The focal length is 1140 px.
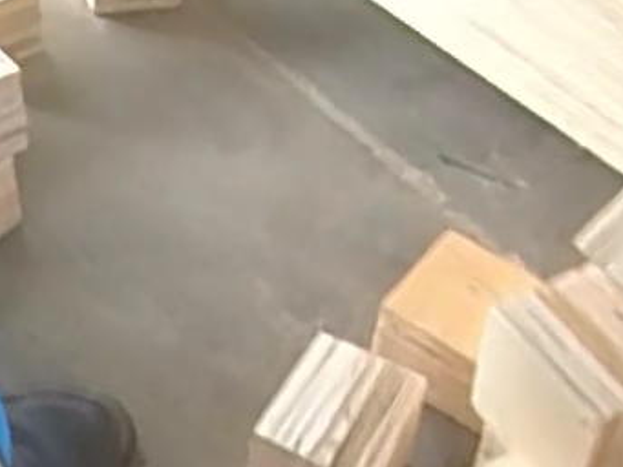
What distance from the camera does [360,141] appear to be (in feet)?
3.498

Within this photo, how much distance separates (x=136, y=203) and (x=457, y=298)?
30.1cm

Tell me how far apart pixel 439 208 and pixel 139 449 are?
36.4 centimetres

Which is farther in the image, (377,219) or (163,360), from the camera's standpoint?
(377,219)

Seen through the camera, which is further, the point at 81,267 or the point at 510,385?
the point at 81,267

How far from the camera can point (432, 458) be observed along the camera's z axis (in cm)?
82.6

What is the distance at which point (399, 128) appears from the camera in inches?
45.33

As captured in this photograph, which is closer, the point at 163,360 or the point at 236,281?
the point at 163,360

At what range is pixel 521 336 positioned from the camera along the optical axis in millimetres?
674

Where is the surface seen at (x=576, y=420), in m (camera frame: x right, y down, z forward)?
(0.145, 0.103, 0.644)

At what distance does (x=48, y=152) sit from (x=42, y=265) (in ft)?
0.494

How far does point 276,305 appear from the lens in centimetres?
89.7

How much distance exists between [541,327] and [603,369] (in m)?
0.042

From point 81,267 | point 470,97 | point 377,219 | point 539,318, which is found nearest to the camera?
point 539,318

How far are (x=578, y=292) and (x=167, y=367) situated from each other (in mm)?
295

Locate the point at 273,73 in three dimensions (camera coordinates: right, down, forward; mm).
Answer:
(-39, -161, 1138)

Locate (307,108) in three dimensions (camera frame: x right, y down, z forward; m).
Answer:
(-0.004, -0.121, 1.095)

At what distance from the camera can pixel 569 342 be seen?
66.6 centimetres

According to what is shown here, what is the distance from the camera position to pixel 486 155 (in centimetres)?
109.7

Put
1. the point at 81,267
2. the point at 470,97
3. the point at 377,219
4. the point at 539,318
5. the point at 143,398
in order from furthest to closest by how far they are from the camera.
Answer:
the point at 470,97 > the point at 377,219 > the point at 81,267 > the point at 143,398 > the point at 539,318

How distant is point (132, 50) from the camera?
1.128m

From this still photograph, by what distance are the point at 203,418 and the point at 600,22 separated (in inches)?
15.73

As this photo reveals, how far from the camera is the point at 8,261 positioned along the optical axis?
0.887 metres
